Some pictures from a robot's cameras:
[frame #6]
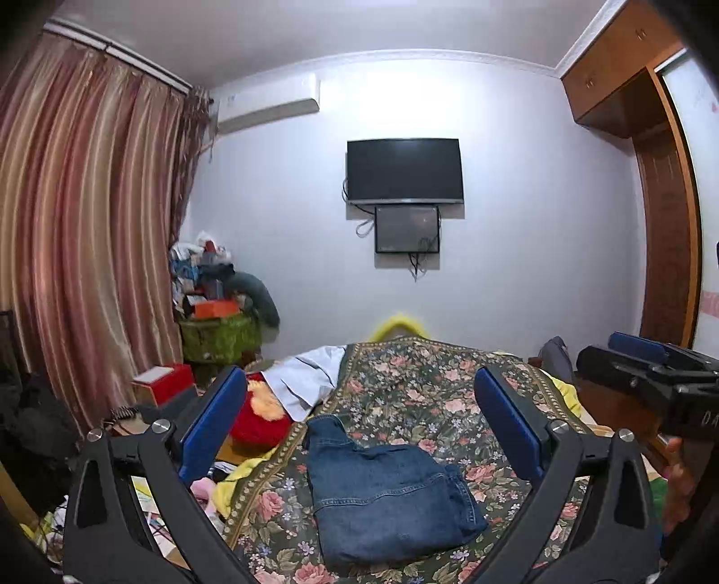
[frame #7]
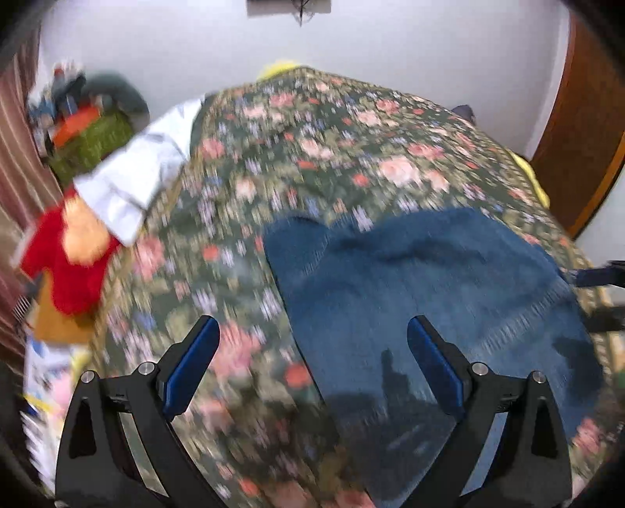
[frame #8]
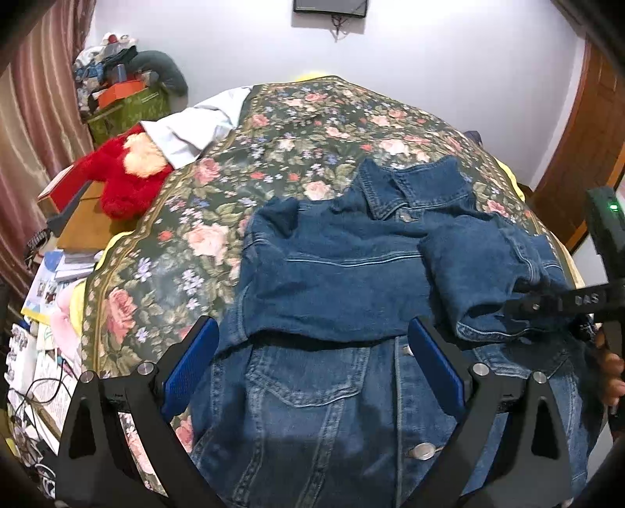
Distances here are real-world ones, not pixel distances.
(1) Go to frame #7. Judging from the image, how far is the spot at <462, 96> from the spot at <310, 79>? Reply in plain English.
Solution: The Euclidean distance from the spot at <462, 96> to the spot at <310, 79> measures 133.9 centimeters.
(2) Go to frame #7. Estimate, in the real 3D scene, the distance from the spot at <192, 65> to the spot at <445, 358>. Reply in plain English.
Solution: The segment joining the spot at <192, 65> and the spot at <445, 358> has a length of 150.2 centimeters.
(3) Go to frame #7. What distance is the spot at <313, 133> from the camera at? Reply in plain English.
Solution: The camera depth at the spot at <313, 133> is 43.2 centimeters.
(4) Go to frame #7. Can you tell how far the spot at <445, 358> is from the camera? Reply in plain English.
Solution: The range from the camera to the spot at <445, 358> is 7.0 centimeters.
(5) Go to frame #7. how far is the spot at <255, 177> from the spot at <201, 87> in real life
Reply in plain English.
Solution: The segment joining the spot at <201, 87> and the spot at <255, 177> has a length of 120.8 centimeters.
